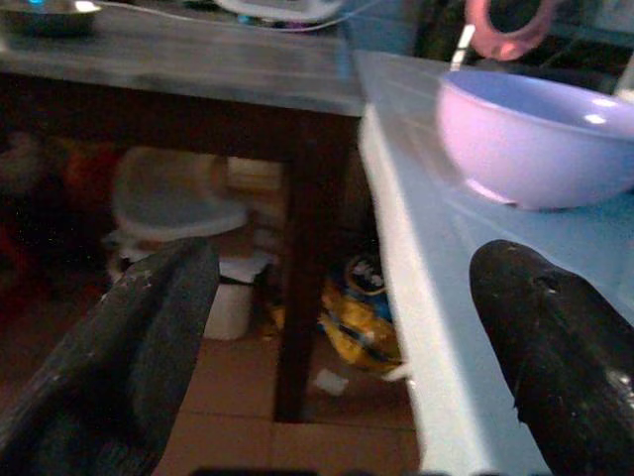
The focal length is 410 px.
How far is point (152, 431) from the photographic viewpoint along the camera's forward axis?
0.219ft

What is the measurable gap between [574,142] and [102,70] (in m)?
0.398

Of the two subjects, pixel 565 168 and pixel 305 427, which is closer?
pixel 565 168

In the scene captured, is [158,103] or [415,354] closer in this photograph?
[415,354]

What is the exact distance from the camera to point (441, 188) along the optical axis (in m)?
0.249

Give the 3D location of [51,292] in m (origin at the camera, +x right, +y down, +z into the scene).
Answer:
(-0.675, 0.138, 1.004)

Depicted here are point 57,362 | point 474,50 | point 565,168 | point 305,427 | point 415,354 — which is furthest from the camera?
point 305,427

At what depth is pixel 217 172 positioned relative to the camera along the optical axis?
1.014 metres

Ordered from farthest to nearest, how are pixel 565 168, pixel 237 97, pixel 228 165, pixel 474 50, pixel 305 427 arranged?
pixel 228 165 → pixel 305 427 → pixel 474 50 → pixel 237 97 → pixel 565 168

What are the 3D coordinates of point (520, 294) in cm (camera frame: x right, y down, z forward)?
(3.9, 1.1, 7.7)

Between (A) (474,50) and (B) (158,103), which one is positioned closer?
(B) (158,103)

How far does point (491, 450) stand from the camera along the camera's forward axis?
0.112 m

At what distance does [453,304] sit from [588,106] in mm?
200

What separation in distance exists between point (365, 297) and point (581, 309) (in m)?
0.821

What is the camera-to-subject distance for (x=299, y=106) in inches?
16.40

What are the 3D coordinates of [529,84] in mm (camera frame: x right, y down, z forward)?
(154, -112, 295)

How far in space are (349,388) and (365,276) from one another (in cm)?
26.3

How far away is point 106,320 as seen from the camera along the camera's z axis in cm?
6.3

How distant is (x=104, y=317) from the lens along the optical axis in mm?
63

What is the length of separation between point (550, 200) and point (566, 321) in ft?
0.634

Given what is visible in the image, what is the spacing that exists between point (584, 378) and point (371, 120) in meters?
0.321

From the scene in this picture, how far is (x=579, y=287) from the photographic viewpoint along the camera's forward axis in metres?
0.069

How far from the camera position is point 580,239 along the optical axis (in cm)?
22.5
